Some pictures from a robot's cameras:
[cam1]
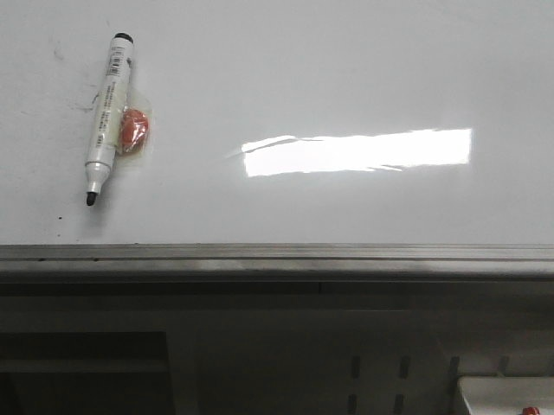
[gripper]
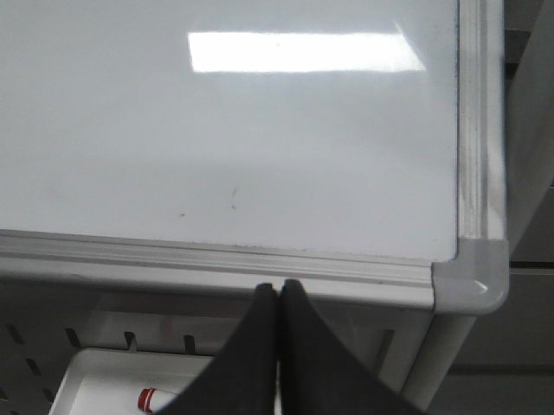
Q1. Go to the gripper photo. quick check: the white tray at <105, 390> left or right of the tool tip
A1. left

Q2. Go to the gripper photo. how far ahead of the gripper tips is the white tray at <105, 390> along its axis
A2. 13.2 cm

